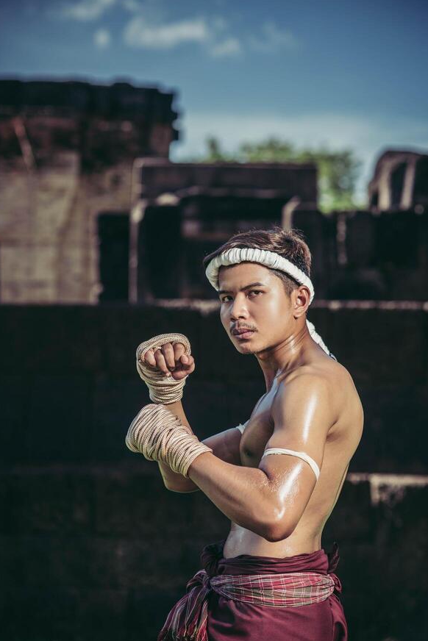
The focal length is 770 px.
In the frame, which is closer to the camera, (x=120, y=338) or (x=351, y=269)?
(x=120, y=338)

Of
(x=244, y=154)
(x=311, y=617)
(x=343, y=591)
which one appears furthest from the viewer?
(x=244, y=154)

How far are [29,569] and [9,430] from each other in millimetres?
1060

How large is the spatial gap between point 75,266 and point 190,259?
923 cm

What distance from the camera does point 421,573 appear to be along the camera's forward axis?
5.41 m

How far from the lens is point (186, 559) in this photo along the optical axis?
557 centimetres

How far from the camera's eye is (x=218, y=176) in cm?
947

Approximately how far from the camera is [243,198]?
873 cm

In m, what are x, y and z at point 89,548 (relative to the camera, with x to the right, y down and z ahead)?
(-0.91, 1.65, 5.59)

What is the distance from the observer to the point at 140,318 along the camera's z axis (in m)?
5.99

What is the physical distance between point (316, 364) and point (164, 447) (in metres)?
0.61

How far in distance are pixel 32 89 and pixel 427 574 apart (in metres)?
14.4

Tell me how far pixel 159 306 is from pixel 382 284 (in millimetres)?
3118

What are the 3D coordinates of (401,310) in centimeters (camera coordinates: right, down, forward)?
(143, -8, 589)

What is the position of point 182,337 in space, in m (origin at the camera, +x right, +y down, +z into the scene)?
(-0.12, 0.06, 2.83)

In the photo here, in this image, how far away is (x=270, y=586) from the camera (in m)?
2.64

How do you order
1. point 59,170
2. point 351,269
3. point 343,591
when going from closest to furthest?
1. point 343,591
2. point 351,269
3. point 59,170

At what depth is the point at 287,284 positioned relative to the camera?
2.87 metres

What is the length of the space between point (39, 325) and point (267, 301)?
357 centimetres

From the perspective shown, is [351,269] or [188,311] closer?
[188,311]

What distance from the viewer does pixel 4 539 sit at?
5.60 metres

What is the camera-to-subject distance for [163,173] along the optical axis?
9524 mm
